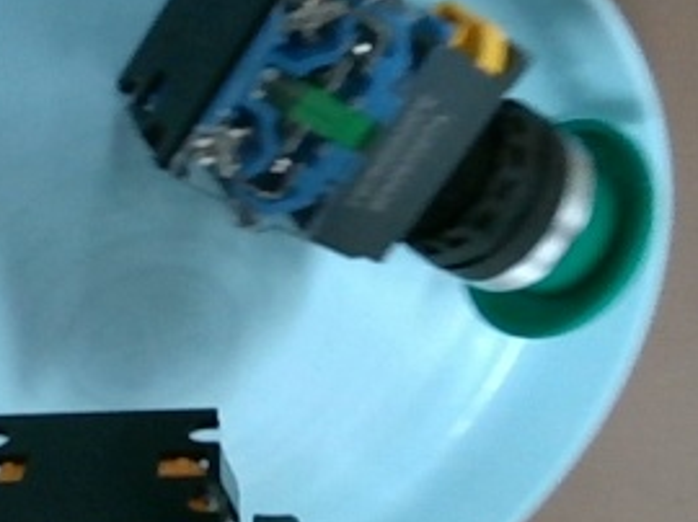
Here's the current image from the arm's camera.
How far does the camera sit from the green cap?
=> Approx. 16.1 centimeters
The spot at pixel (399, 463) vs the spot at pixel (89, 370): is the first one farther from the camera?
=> Yep
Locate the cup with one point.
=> Not found
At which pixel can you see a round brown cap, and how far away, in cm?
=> No round brown cap visible
